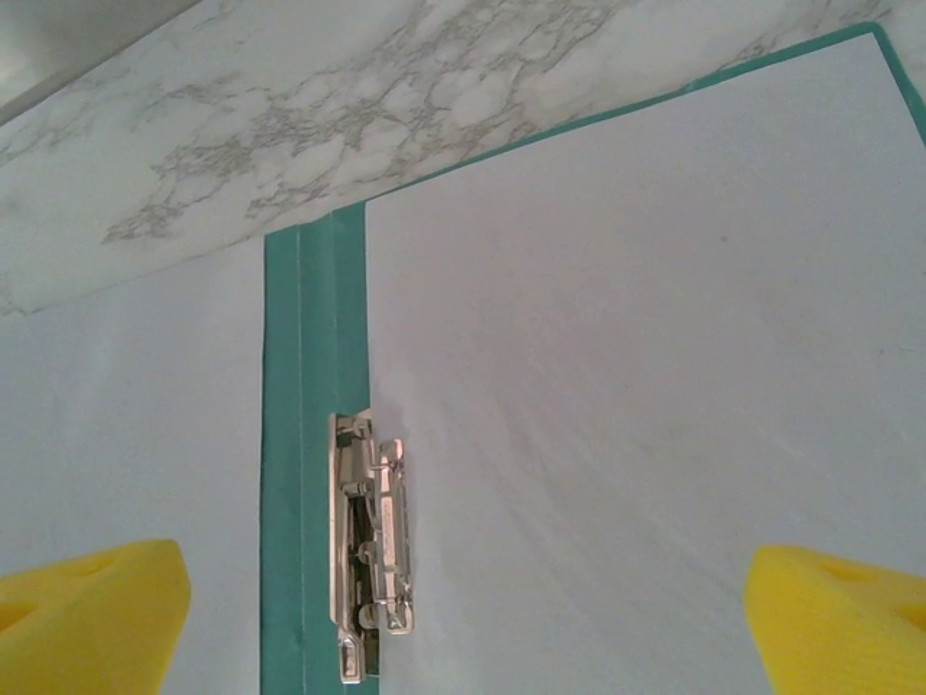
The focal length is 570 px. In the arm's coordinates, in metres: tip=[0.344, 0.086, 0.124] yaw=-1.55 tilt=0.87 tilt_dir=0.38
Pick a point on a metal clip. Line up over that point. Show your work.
Metal clip: at (372, 543)
Spot straight below the gripper: (596, 573)
Error right in the image ≈ -0.084 m
Error up in the image ≈ 0.011 m
Image right, in the arm's axes = (cos(yaw), sin(yaw)) = (cos(-1.55), sin(-1.55)) = (0.021, -1.000)
Image up, in the arm's axes = (-sin(yaw), cos(yaw)) = (1.000, 0.021)
Move = error right × image right + error up × image up = -0.084 × (0.021, -1.000) + 0.011 × (1.000, 0.021) = (0.009, 0.084) m
Target = tip + move = (0.344, 0.086) + (0.009, 0.084) = (0.353, 0.170) m
Length of the move = √(0.009² + 0.084²) = 0.084 m
Lined up before the move (within 0.02 m)? 0.084 ≥ 0.02, so no
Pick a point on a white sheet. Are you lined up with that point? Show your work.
White sheet: at (622, 364)
Spot straight below the gripper: (596, 573)
Error right in the image ≈ 0.015 m
Error up in the image ≈ 0.071 m
Image right, in the arm's axes = (cos(yaw), sin(yaw)) = (cos(-1.55), sin(-1.55)) = (0.021, -1.000)
Image up, in the arm's axes = (-sin(yaw), cos(yaw)) = (1.000, 0.021)
Move = error right × image right + error up × image up = 0.015 × (0.021, -1.000) + 0.071 × (1.000, 0.021) = (0.071, -0.014) m
Target = tip + move = (0.344, 0.086) + (0.071, -0.014) = (0.415, 0.072) m
Length of the move = √(0.071² + (-0.014)²) = 0.072 m
Lined up (within 0.02 m)? 0.072 ≥ 0.02, so no
